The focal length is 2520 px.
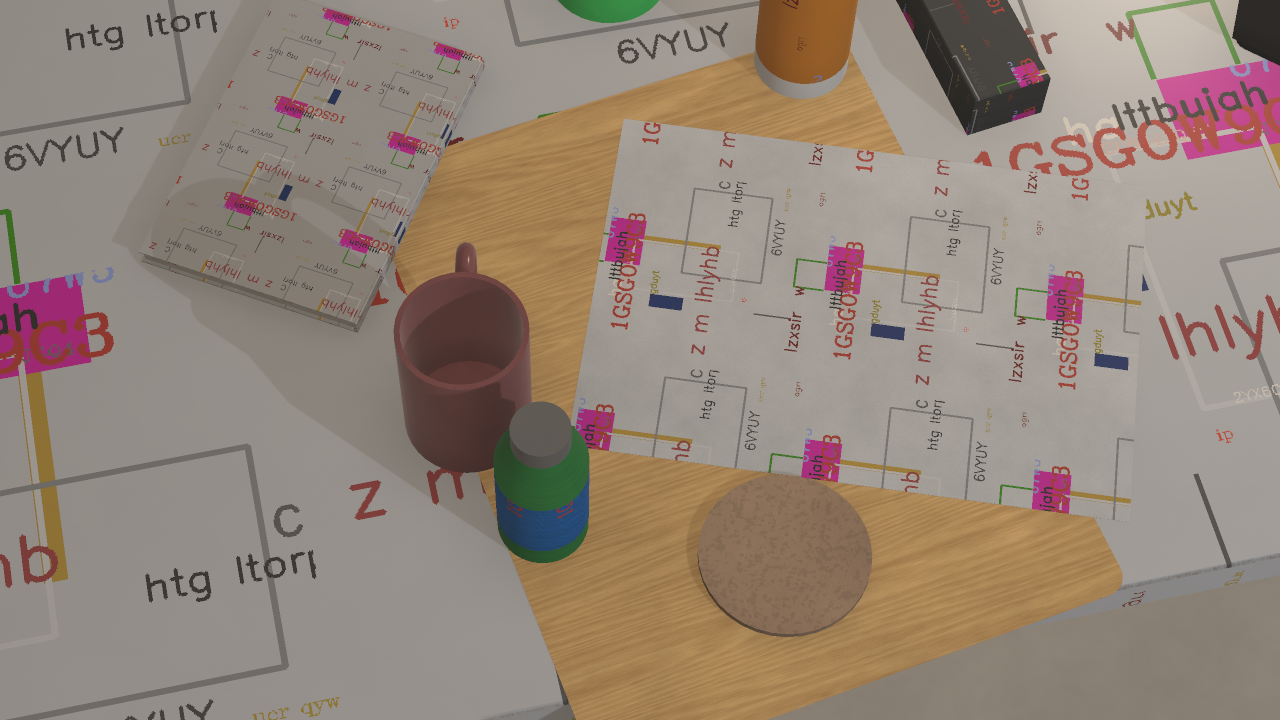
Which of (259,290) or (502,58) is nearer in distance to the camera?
(259,290)

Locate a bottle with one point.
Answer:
[542,484]

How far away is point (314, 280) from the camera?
1363mm

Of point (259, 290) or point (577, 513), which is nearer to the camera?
point (577, 513)

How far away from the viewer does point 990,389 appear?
1351 millimetres

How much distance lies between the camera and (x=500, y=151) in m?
1.418

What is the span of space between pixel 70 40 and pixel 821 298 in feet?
1.501

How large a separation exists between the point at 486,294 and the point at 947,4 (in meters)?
0.338

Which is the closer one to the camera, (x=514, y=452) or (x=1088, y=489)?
(x=514, y=452)

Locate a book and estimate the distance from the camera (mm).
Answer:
[314,162], 1400 mm

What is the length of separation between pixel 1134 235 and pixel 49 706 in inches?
24.97

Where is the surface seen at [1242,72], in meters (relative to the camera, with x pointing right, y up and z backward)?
(0.348, 0.166, -1.456)

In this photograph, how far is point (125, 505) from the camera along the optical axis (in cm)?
130.8

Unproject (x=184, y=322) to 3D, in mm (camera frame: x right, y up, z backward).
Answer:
(-246, 20, -1361)

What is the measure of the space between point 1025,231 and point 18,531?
1.858ft

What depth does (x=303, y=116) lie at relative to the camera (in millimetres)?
1415

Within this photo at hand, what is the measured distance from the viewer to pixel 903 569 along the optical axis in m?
1.299

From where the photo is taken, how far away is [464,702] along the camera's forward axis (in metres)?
1.259

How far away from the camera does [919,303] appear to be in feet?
4.514
